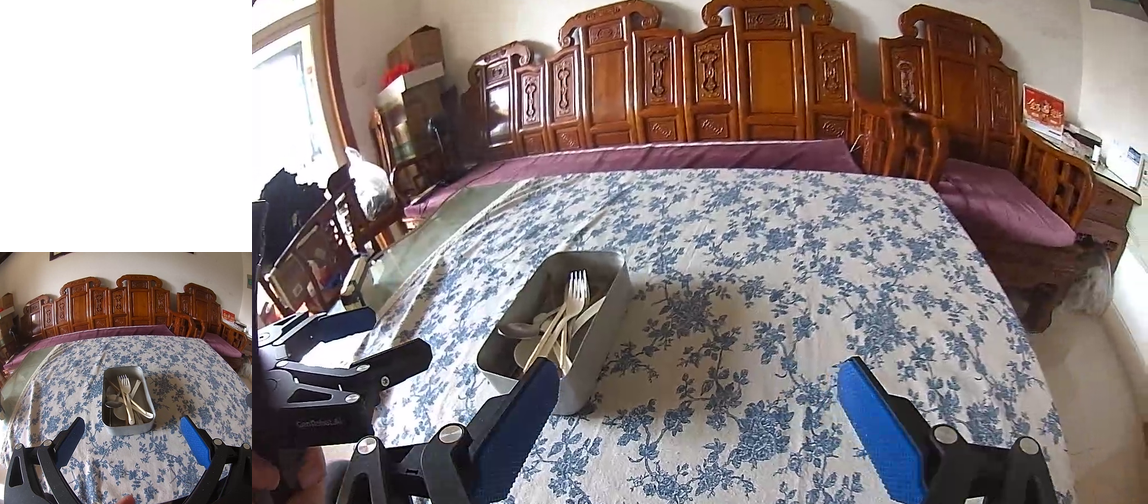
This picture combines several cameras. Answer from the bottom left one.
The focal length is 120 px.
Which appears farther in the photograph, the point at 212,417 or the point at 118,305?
the point at 118,305

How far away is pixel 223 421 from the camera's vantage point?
265 mm

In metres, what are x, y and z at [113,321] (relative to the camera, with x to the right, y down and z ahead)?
(-0.149, -0.662, 1.269)

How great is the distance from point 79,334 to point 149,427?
122.8 centimetres

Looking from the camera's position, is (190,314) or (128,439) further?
(190,314)

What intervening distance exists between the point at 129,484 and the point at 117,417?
16.6 centimetres

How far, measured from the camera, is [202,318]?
1191 millimetres

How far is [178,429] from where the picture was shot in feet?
0.897

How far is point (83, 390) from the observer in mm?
396

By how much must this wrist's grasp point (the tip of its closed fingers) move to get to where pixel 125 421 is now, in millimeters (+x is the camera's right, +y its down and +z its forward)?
(-10, 66, 152)

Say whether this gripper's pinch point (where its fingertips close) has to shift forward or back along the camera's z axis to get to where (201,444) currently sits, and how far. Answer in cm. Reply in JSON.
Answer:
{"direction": "back", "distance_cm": 6.3}

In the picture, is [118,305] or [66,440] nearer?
[66,440]

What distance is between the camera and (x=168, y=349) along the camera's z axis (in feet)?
1.968

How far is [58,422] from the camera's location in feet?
0.989

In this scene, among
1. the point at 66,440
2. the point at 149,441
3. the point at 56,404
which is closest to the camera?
the point at 66,440

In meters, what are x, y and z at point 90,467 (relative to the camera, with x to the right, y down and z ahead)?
(-0.086, 0.203, 0.207)

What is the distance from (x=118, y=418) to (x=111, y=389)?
0.403ft

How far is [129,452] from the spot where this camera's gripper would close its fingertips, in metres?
0.172

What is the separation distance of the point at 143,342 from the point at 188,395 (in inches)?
16.47

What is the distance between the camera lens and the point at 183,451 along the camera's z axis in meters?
0.226

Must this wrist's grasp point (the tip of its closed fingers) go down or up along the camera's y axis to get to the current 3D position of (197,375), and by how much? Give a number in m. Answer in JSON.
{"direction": "up", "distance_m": 0.053}

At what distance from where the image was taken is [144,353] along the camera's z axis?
0.563m

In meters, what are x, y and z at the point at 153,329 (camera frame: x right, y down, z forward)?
(0.281, -0.518, 1.164)

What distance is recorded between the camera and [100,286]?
107.9 centimetres

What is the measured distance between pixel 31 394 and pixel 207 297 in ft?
6.481

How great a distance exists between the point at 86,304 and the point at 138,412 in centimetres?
139.1

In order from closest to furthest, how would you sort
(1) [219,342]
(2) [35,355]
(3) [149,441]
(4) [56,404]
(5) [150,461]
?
(5) [150,461] < (3) [149,441] < (4) [56,404] < (2) [35,355] < (1) [219,342]
